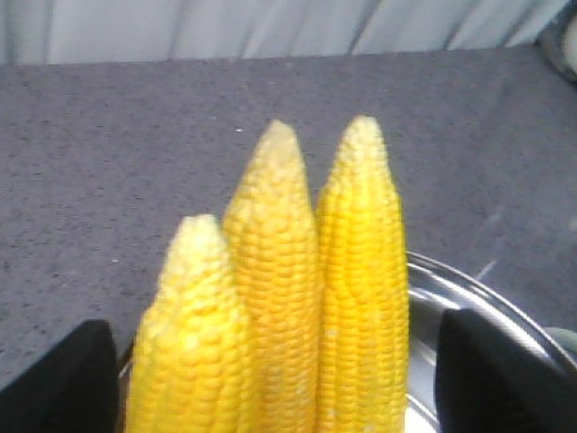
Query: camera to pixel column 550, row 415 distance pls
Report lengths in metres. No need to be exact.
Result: The depth of pixel column 550, row 415 is 0.08 m.
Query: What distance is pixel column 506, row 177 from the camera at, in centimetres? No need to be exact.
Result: Seen from the camera, pixel column 506, row 177 lies at a depth of 62 cm.
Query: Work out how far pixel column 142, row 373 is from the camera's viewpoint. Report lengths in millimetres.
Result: Relative to the camera, pixel column 142, row 373 sits at a depth of 206 mm.
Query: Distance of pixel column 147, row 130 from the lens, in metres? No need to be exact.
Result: Along the camera's viewing axis, pixel column 147, row 130 is 0.51 m out.
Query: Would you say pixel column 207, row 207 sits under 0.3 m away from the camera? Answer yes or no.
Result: No
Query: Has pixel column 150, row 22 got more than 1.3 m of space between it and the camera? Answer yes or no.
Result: No
